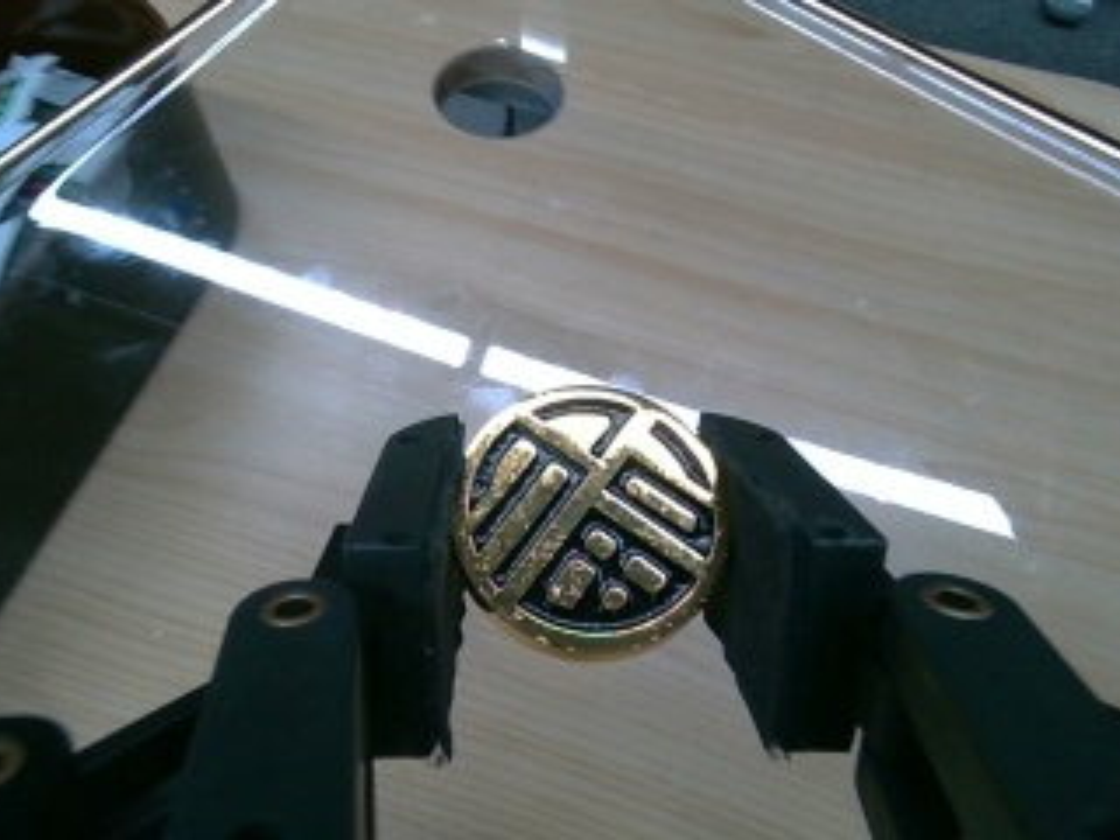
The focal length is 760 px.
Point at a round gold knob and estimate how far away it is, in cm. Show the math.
Location: (586, 502)
Edges: (589, 390), (589, 656)
Size in pixels = 656 - 390 = 266 px
Actual size: about 3.1 cm
Depth = focal length * actual size / size in pixels = 760 * 3.1 / 266 = 8.9 cm
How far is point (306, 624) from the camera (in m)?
0.065
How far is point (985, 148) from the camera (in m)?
0.285
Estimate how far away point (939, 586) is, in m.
0.069
